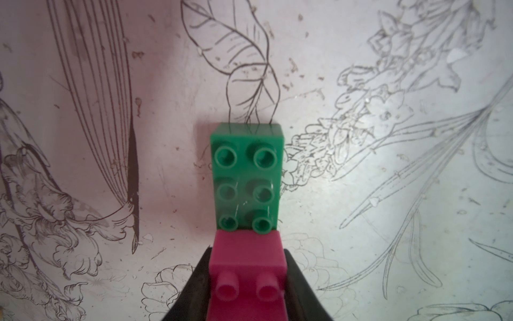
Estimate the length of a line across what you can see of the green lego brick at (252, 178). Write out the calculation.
Physical size ≈ 3.1 cm
Opposite edges: (212, 177), (280, 179)
Size in the image = sqrt((280 - 212)^2 + (179 - 177)^2) = 68 px
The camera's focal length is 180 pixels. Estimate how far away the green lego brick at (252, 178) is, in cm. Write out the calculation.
Distance from the camera = focal length * physical size / size in the image = 180 * 3.1 / 68 = 8.2 cm
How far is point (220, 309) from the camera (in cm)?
7.6
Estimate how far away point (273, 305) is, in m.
0.076
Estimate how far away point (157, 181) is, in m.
0.111
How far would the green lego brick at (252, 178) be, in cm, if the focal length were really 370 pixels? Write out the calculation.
Distance from the camera = focal length * physical size / size in the image = 370 * 3.1 / 68 = 16.9 cm
